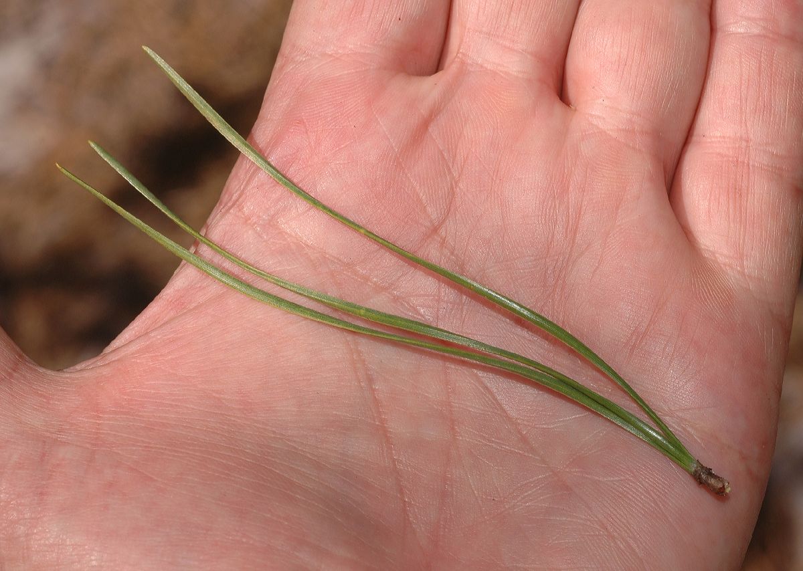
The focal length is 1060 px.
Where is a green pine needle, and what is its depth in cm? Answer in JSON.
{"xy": [409, 325], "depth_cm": 16.4}
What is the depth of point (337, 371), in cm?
16.1
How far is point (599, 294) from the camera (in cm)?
17.3
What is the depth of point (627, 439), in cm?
16.4
